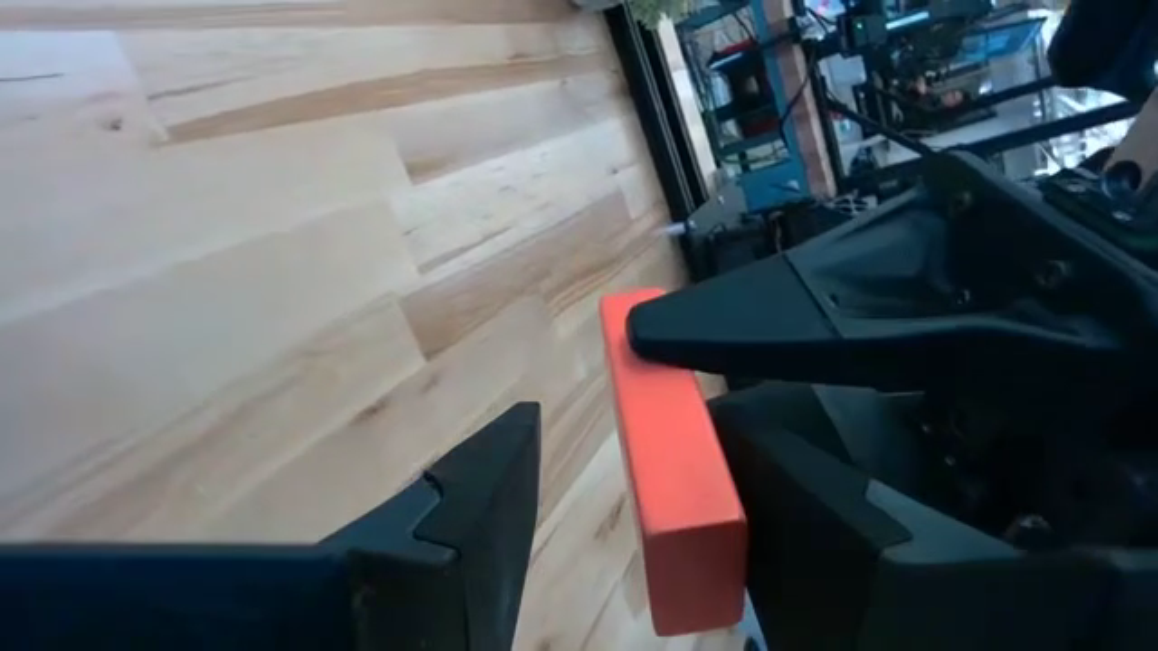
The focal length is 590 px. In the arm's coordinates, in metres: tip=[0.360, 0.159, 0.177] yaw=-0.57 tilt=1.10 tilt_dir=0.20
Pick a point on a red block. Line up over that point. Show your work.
Red block: pixel (693, 523)
Spot straight below the gripper: (637, 433)
Gap right in the picture ≈ -0.014 m (measured parallel to the ground, though from here the point appears right of the landing spot)
Gap up in the picture ≈ -0.016 m
Picture right, in the arm's axes = (cos(yaw), sin(yaw)) = (cos(-0.57), sin(-0.57)) = (0.842, -0.540)
Picture up, in the arm's axes = (-sin(yaw), cos(yaw)) = (0.540, 0.842)
Move = gap right * picture right + gap up * picture up = -0.014 * (0.842, -0.540) + (-0.016) * (0.540, 0.842) = (-0.020, -0.006) m
New position = tip + move = (0.360, 0.159) + (-0.020, -0.006) = (0.340, 0.153) m
Length of the move = sqrt((-0.020)^2 + (-0.006)^2) = 0.021 m
Lined up before the move (within 0.02 m)? 0.021 >= 0.02, so no
